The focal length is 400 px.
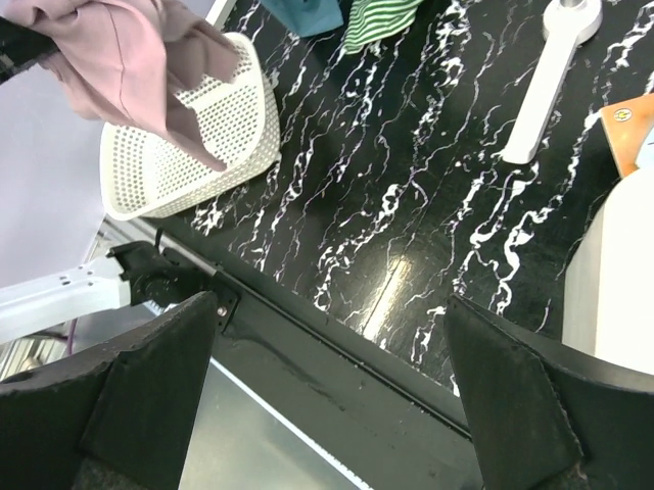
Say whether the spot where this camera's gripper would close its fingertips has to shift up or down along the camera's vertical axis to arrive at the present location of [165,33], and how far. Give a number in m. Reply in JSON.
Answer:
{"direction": "up", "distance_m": 0.233}

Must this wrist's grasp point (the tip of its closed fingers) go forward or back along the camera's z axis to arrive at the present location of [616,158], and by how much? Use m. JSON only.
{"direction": "forward", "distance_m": 0.235}

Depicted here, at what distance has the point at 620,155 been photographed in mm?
382

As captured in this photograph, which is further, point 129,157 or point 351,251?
point 129,157

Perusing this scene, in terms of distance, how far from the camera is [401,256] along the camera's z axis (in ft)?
1.734

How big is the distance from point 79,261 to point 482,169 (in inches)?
31.58

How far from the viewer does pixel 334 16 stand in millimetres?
634

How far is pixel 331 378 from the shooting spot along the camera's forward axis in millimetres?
540

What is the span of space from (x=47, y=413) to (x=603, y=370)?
9.8 cm

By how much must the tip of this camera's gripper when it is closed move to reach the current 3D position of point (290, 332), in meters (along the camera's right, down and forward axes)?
(-0.057, 0.101, 0.432)

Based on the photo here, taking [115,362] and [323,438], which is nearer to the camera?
[115,362]

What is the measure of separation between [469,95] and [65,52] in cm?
46.5

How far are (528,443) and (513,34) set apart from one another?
1.861 feet

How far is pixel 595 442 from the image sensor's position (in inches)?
2.50

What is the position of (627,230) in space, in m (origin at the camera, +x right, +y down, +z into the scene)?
(0.144, -0.009, 0.192)

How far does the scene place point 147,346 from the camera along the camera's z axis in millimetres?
95

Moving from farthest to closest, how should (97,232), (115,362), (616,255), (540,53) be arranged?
(97,232), (540,53), (616,255), (115,362)

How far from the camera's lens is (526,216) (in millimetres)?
468

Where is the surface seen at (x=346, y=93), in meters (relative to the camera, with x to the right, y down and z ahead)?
(0.024, -0.239, 0.611)

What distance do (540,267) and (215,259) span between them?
1.601ft

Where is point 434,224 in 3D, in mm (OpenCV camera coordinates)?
(134, -33, 516)

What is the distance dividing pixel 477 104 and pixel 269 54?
0.384 meters

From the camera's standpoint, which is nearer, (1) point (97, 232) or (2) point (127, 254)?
(2) point (127, 254)

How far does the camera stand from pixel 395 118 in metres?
0.566

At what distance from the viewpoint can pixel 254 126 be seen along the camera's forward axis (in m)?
0.677

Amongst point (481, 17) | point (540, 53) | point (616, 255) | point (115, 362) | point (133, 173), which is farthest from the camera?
point (133, 173)

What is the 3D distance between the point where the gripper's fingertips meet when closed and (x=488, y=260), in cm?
38.1
